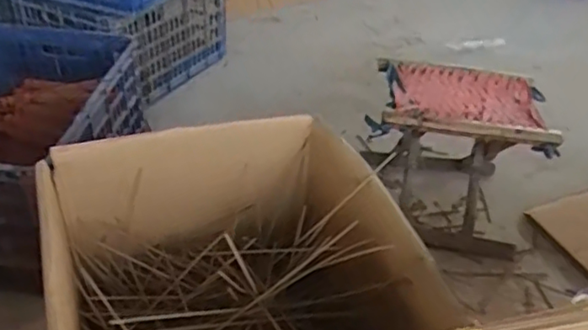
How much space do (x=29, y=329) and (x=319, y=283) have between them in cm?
63.5

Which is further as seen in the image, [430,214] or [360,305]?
[430,214]

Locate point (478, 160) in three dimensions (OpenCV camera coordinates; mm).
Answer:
(360, -9, 1187)

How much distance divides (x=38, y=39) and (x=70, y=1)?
0.473 feet

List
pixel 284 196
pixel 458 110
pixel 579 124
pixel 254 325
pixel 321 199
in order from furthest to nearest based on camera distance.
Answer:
pixel 579 124 → pixel 458 110 → pixel 284 196 → pixel 321 199 → pixel 254 325

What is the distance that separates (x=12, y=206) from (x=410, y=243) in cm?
64.0

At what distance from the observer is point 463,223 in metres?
1.216

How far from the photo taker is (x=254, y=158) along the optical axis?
84.4cm

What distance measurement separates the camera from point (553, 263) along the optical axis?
116.9 centimetres

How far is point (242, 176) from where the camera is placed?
0.860 metres

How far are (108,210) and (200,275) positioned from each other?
0.153m

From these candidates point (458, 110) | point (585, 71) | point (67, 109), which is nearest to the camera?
point (458, 110)

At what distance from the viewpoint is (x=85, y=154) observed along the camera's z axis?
28.80 inches

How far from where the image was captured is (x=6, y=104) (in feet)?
4.025

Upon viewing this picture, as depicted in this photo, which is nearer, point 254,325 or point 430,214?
point 254,325

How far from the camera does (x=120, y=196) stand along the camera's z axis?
31.62 inches

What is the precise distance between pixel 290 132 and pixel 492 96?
1.717 feet

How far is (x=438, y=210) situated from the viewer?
1.265m

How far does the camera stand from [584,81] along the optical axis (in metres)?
1.707

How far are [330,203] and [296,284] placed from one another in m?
0.115

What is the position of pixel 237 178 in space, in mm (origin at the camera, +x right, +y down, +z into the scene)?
(-79, 18, 858)

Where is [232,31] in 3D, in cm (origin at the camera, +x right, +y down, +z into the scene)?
(-17.3, -37.2, 170.1)

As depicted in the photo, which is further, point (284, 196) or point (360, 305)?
point (284, 196)
